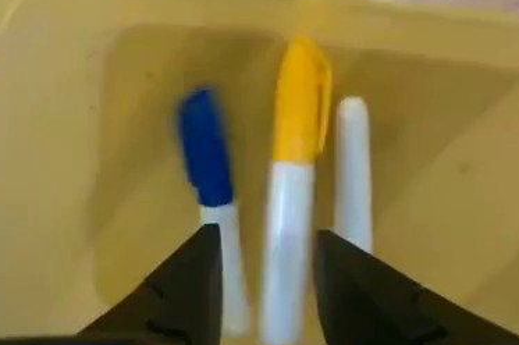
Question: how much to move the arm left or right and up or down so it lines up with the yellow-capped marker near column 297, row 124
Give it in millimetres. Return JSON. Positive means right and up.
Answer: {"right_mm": 7, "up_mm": 26}

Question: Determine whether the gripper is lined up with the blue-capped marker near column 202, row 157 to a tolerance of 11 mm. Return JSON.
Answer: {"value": false}

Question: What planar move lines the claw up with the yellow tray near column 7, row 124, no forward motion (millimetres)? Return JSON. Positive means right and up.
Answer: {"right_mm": -87, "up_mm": 18}

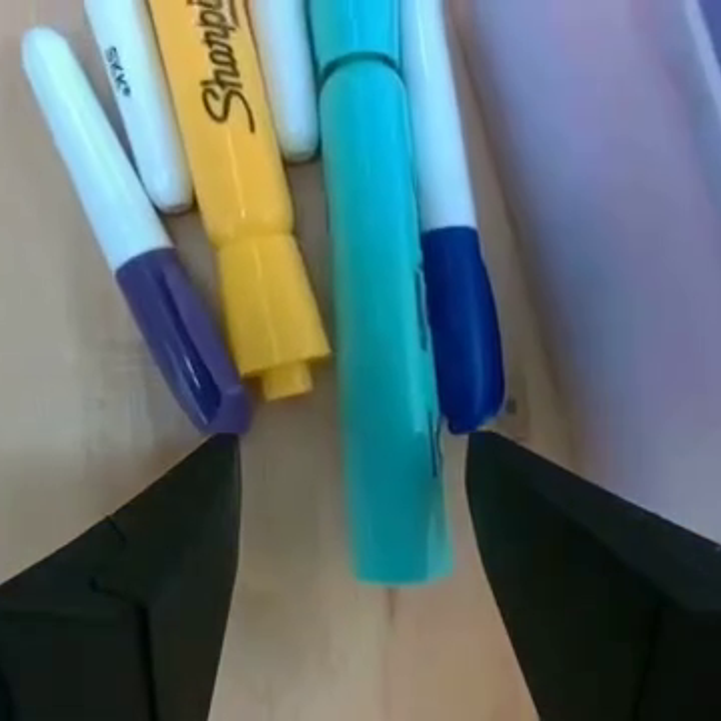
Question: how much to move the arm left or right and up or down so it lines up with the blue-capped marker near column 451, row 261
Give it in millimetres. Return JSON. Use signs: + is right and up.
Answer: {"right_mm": 16, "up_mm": 31}

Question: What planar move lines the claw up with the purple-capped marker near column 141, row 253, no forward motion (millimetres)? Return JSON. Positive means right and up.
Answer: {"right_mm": -40, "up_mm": 32}

